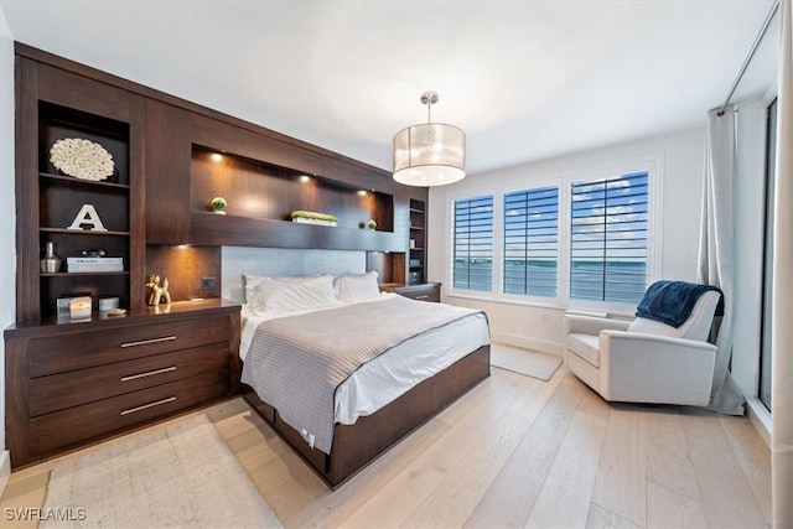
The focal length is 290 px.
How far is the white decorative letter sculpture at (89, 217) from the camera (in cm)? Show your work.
Opposite edges: (67, 228), (105, 228)
Real size ≈ 29.0 cm
Size in pixels = 105 − 67 = 38 px
Depth = focal length × real size / size in pixels = 290 × 29.0 / 38 = 221.3 cm
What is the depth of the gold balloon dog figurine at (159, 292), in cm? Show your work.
Opposite edges: (156, 274), (156, 306)
Real size ≈ 27.6 cm
Size in pixels = 306 − 274 = 32 px
Depth = focal length × real size / size in pixels = 290 × 27.6 / 32 = 250.1 cm
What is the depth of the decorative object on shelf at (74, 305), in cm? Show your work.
Opposite edges: (55, 306), (92, 306)
Real size ≈ 25.8 cm
Size in pixels = 92 − 55 = 37 px
Depth = focal length × real size / size in pixels = 290 × 25.8 / 37 = 202.2 cm
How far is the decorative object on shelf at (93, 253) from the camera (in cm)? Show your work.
Opposite edges: (80, 252), (106, 252)
Real size ≈ 20.1 cm
Size in pixels = 106 − 80 = 26 px
Depth = focal length × real size / size in pixels = 290 × 20.1 / 26 = 224.2 cm
